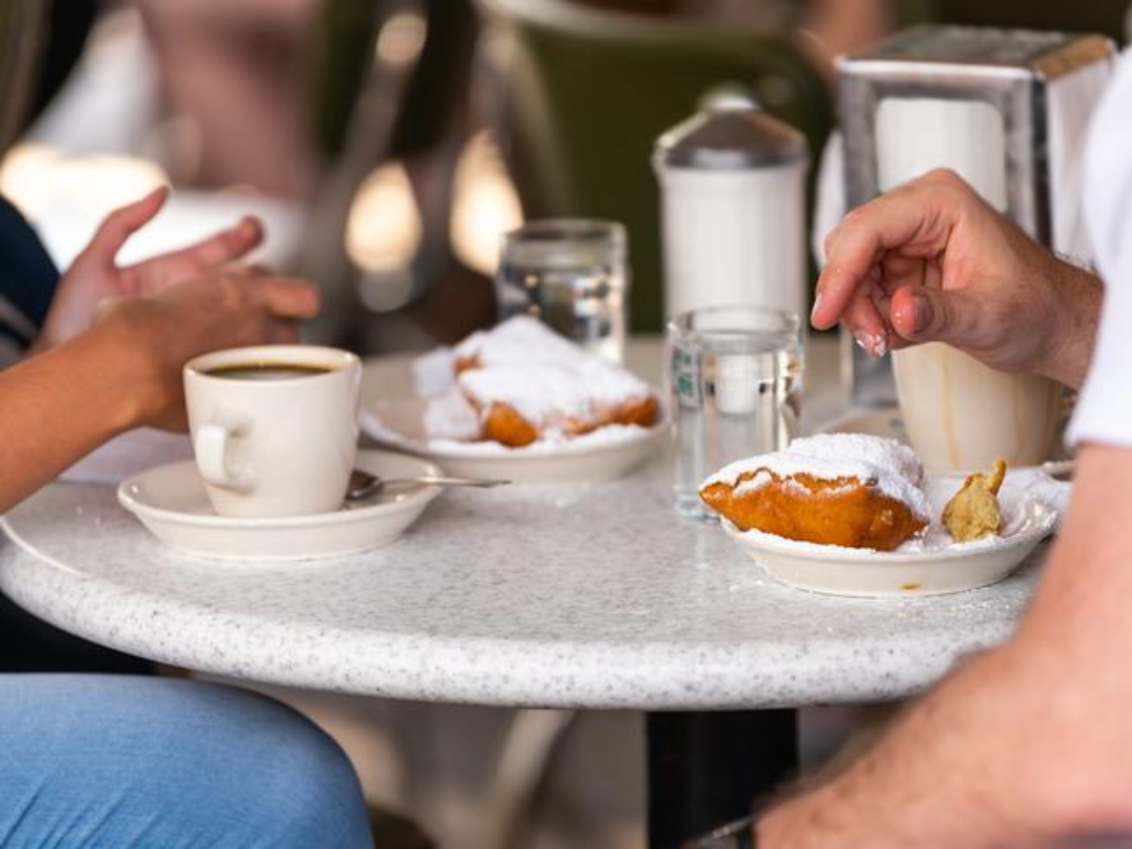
Q1. Please tell me the depth of the white sugar shaker at <733, 211> as seen from the camera. Give it in feet. Roughly is fine. Number only.
A1. 6

Q2. which is nearer, the white plate with beignet at <869, 518> or the napkin dispenser at <970, 131>
A2. white plate with beignet

Q3. How much distance separates the camera from the fried dough piece at <817, 509> (feet)? Roughly is fine. Number only.
A3. 5

Q4. Which is nearer in depth, the surface at <590, 509> or the surface at <464, 663>?
A4. surface at <464, 663>

